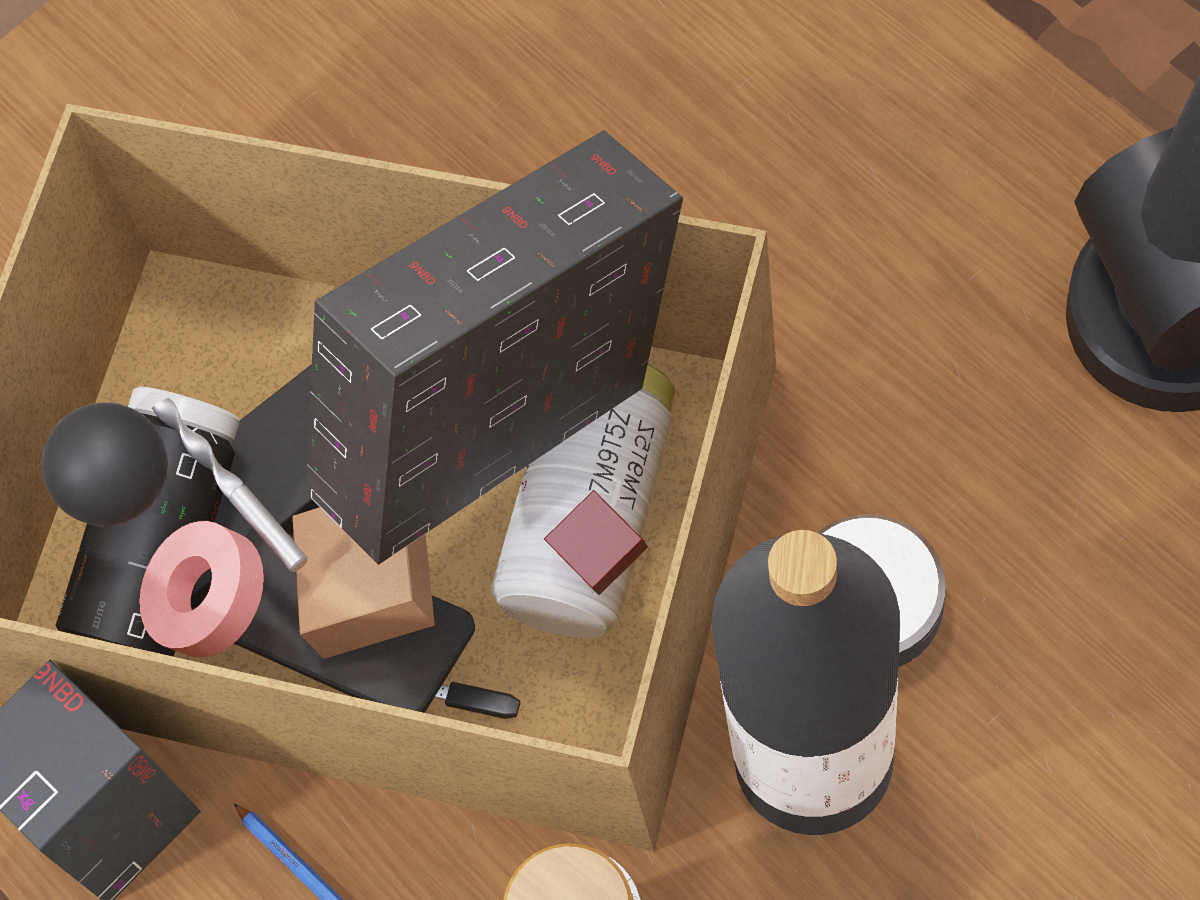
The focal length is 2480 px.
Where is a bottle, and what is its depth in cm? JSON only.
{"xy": [809, 679], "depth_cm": 112.9}
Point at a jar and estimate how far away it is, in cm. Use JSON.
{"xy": [557, 487], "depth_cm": 136.8}
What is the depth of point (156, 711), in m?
1.353
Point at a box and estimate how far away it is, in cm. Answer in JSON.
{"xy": [84, 786], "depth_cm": 127.2}
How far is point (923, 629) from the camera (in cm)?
136.0
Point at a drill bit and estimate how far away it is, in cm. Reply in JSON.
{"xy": [234, 490], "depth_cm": 134.7}
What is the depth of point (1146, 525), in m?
1.406
